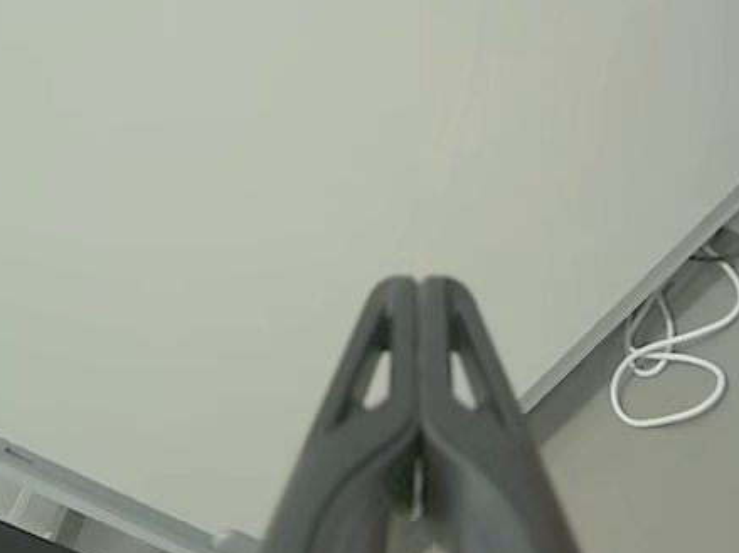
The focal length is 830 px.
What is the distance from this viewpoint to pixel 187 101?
2.394 feet

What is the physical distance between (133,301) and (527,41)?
18.22 inches

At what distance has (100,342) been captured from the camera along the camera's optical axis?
0.875 m

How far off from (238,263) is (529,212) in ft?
0.948

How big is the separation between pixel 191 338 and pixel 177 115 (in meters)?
0.248

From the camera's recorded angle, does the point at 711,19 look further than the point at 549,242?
No

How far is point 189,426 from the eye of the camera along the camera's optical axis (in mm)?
938

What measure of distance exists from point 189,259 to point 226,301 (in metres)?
0.059

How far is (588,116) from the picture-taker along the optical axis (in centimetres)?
72.7

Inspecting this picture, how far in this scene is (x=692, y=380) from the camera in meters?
0.797

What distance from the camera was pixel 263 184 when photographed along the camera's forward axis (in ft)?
2.534

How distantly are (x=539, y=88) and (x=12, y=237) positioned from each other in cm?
51.7

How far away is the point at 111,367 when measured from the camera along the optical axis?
893 millimetres

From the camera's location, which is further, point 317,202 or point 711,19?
point 317,202

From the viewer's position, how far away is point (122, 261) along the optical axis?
821 millimetres

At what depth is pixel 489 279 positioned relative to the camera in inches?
32.31

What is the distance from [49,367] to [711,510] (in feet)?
2.212

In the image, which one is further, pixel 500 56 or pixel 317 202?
pixel 317 202

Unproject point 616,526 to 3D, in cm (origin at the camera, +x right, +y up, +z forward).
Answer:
(23.9, -24.6, 78.9)

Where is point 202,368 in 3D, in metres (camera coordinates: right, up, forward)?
(-0.179, -0.100, 0.894)

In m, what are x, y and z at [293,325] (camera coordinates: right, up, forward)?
(-0.080, -0.051, 0.859)
